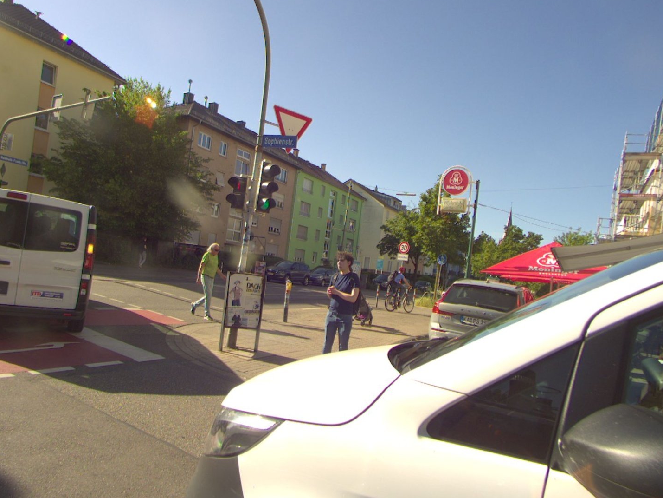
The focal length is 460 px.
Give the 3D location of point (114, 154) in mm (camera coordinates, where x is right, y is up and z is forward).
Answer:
(-12244, 5033, 24718)

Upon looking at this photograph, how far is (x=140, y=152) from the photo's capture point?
23767 mm

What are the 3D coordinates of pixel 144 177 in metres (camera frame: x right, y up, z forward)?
(-10.48, 3.77, 24.51)

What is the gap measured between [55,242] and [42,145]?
26.1 meters

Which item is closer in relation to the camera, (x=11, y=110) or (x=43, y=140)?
(x=11, y=110)

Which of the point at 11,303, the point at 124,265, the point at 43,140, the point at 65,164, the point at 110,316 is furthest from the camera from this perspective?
the point at 43,140

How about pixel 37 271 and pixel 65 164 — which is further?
pixel 65 164

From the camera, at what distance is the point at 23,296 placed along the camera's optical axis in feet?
19.0

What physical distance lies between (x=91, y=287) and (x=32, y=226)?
1.10 meters

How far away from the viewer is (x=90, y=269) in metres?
6.31

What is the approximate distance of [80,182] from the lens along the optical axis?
23.9 metres

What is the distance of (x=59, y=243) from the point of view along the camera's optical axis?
19.9 feet

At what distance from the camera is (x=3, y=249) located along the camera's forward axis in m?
5.65

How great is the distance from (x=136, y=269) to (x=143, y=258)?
2.37ft

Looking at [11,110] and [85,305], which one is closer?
[85,305]

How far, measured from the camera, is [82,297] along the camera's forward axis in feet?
20.0

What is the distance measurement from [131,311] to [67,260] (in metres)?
4.15

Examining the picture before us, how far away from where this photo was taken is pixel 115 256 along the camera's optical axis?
24.1 m

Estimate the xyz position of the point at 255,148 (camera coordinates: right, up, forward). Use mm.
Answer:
(-1338, 1626, 7695)

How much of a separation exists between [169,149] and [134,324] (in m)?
17.2

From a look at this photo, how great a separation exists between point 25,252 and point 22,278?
0.34m

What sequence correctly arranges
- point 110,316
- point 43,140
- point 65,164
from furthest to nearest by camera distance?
point 43,140 > point 65,164 > point 110,316

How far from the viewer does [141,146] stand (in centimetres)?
2373
